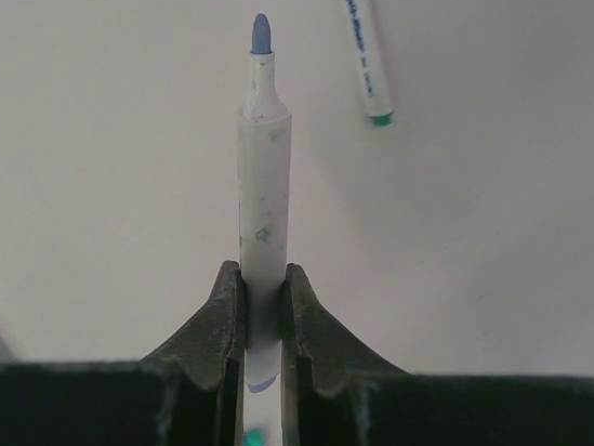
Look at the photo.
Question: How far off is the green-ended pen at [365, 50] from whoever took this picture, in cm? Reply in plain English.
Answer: Maybe 23.0 cm.

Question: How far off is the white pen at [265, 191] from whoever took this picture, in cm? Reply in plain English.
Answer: Maybe 10.5 cm.

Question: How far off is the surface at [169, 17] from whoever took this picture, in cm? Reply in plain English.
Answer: Maybe 19.6 cm.

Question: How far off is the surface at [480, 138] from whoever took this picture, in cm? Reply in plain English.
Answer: Maybe 27.9 cm.

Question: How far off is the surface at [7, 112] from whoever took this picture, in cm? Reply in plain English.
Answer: Maybe 18.5 cm.

